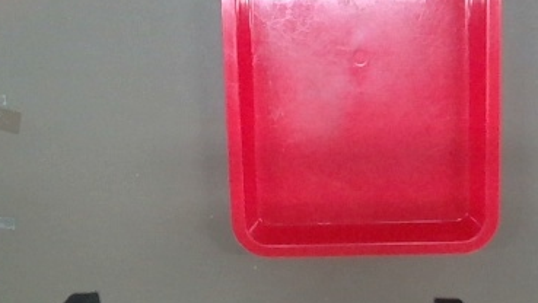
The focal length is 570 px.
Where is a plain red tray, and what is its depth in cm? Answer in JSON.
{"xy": [359, 82], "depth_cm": 57.1}
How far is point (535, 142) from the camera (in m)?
0.570
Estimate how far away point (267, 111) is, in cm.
57.7
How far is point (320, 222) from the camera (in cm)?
58.8
